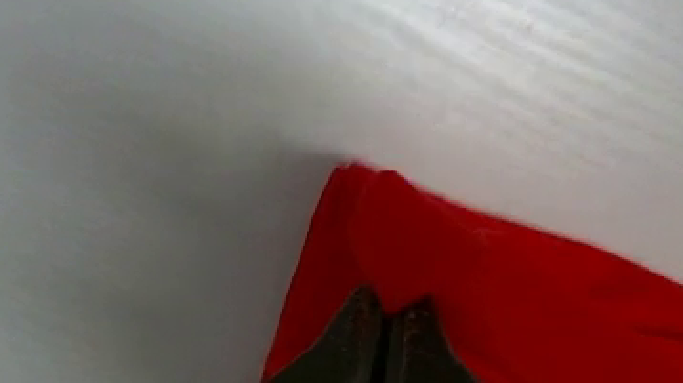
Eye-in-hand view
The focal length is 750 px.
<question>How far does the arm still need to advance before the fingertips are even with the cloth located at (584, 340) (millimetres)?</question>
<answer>27</answer>
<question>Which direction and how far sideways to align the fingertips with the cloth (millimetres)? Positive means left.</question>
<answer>-51</answer>
